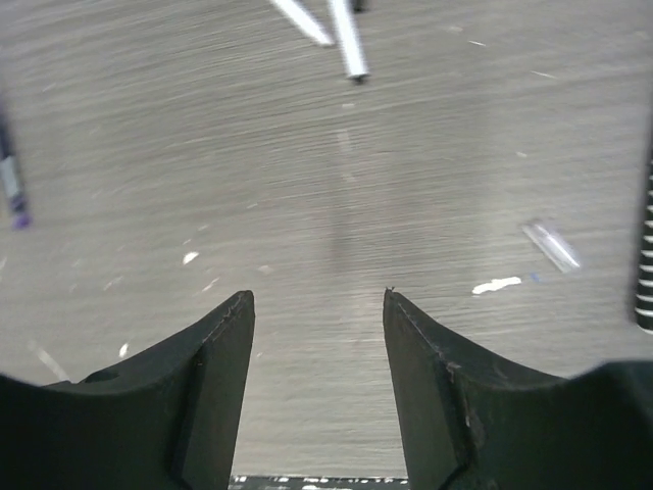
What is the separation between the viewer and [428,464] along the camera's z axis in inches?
3.45

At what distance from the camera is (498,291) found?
28.5 cm

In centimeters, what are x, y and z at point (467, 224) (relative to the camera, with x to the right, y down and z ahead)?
(10.4, -1.8, 28.4)

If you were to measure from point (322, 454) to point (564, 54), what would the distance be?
34.1 cm

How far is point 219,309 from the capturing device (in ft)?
0.400

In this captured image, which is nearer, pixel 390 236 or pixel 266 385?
pixel 390 236

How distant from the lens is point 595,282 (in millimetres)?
273

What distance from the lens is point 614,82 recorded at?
0.843ft

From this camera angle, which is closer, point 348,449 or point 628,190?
point 628,190

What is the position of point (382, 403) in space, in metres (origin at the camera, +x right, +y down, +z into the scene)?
(0.047, 0.120, 0.310)

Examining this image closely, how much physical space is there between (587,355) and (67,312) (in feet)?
1.375

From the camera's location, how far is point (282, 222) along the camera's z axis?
0.308 metres

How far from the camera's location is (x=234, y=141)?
0.307 metres

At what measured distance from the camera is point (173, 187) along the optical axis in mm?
320

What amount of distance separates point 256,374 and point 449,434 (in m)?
0.274

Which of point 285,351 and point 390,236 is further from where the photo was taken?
point 285,351

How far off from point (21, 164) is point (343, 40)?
291 mm

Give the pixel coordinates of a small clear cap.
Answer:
(551,245)
